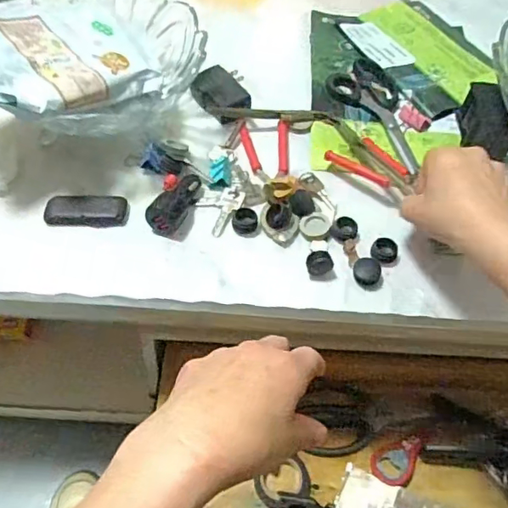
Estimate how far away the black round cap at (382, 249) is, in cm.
48.8
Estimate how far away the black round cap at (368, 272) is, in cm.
47.3
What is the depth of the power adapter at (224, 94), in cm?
59.2
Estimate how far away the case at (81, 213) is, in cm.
49.8
